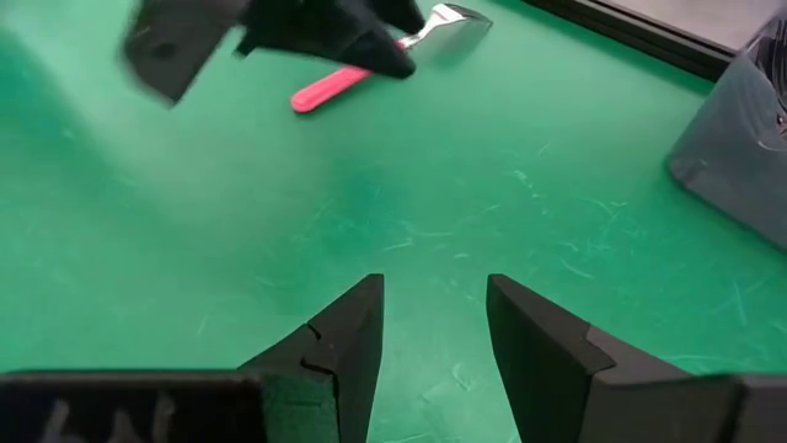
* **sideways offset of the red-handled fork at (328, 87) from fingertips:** left: 59 mm
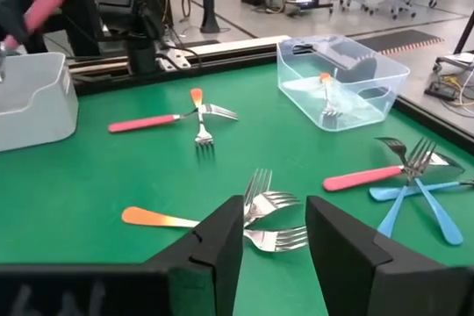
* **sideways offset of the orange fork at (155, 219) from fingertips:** left: 107 mm
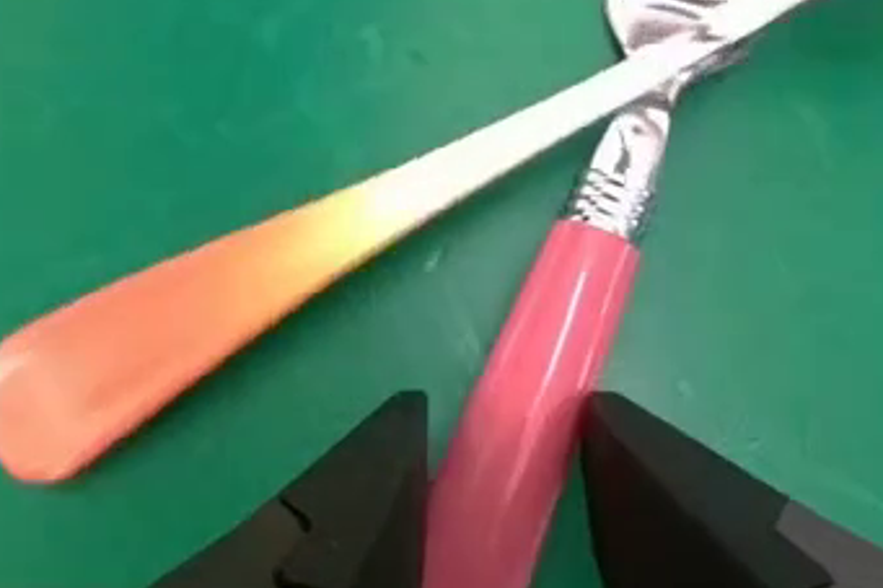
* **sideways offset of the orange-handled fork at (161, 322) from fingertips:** left: 45 mm
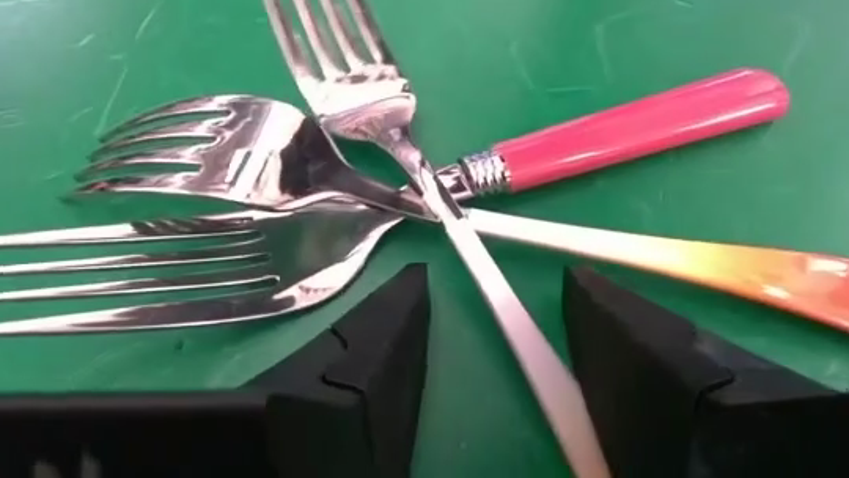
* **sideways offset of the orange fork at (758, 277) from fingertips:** right: 51 mm
